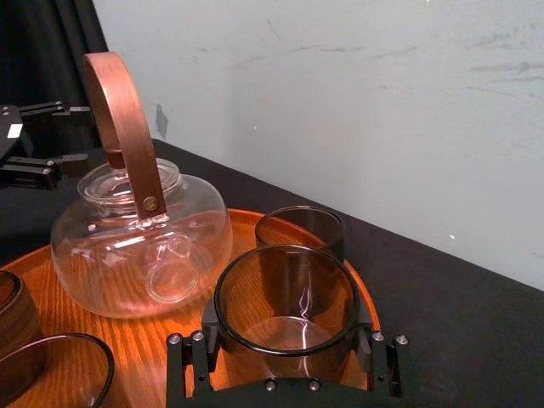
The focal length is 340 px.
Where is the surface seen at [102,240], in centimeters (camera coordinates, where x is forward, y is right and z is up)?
(24.4, -12.6, -2.3)

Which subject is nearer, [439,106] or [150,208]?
[150,208]

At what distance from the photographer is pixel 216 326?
0.525ft

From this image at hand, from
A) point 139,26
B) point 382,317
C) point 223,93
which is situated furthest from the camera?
point 139,26

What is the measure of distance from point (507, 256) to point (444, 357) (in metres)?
0.127

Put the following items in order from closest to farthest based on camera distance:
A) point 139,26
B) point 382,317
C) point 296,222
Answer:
1. point 382,317
2. point 296,222
3. point 139,26

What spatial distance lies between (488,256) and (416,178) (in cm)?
9.6

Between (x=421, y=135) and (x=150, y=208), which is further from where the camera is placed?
(x=421, y=135)

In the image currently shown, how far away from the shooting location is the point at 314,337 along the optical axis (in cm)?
19.3

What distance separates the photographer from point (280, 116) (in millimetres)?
454

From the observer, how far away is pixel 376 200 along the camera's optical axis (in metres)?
0.377

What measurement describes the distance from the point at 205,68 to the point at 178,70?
101 mm

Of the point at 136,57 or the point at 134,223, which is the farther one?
the point at 136,57

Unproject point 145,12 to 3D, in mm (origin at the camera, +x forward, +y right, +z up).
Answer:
(660, -255, 392)

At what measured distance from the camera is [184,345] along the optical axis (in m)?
0.150

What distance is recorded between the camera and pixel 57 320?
270 mm

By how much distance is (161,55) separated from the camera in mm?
667

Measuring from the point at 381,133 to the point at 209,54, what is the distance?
0.335 meters

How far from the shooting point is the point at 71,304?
11.33 inches

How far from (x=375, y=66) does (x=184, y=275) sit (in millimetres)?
263

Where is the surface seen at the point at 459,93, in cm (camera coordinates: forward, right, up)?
(27.6, 15.4, 9.6)

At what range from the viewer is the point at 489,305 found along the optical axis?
25.9 centimetres

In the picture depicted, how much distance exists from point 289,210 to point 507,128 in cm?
18.3
